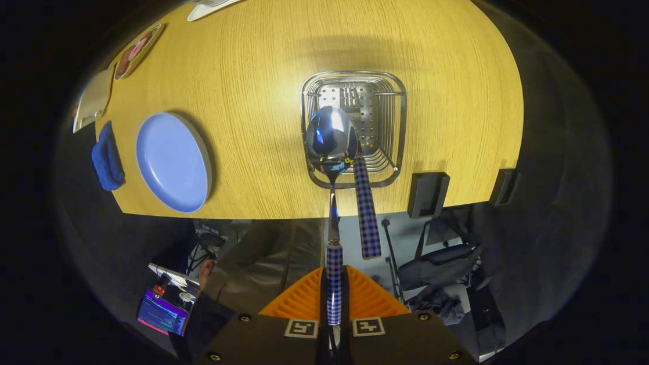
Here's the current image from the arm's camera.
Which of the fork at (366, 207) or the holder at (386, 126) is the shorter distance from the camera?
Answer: the fork
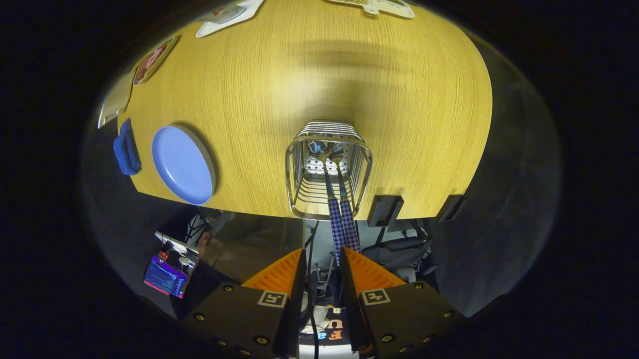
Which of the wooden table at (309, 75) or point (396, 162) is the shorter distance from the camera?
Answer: the wooden table at (309, 75)
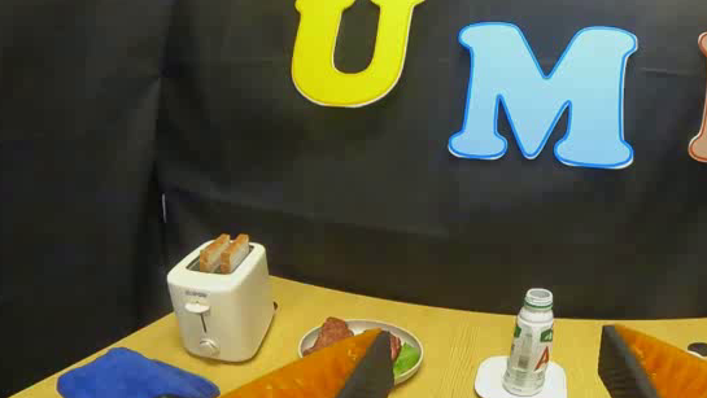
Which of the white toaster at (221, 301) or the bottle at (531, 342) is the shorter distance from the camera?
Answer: the bottle
